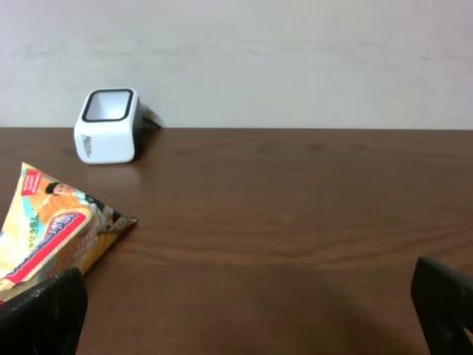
Input: If a lamp at the camera lit two equally pale objects, which would get more light, the white barcode scanner or the snack packet near (62, 227)?
Output: The snack packet.
Input: Suppose the white barcode scanner gets flicked horizontally so it crosses the whole picture before leaving. Does it go left or right?
Output: Right.
Input: Which of the snack packet near (62, 227) or the white barcode scanner sits with a smaller gap to the image's lower border?
Output: The snack packet.
Input: If the photo were read like a map with north at the top, which of the snack packet near (62, 227) or the white barcode scanner would be further south?
Output: The snack packet.
Input: If the white barcode scanner were slid left in the camera's view with the gripper held still, would the two get closer?
Output: No.
Input: If the image were cropped to keep only x >= width / 2, would the snack packet near (62, 227) be cut out?
Output: Yes.
